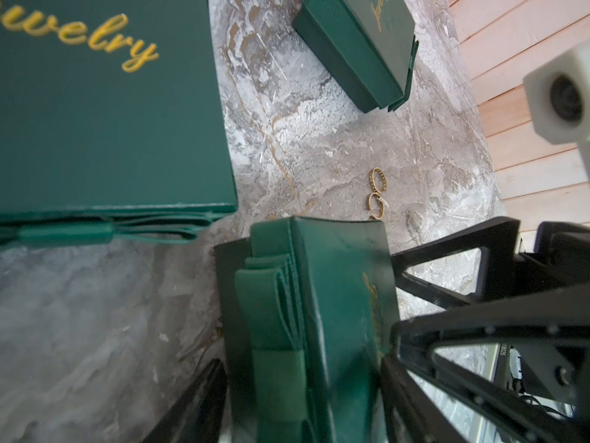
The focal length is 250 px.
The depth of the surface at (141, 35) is 7 cm.
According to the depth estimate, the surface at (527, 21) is 42 cm from the camera.
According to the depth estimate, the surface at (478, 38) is 47 cm from the camera.
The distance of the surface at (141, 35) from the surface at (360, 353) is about 11 cm.
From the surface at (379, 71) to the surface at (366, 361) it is 16 cm.
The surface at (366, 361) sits 8 cm from the camera.
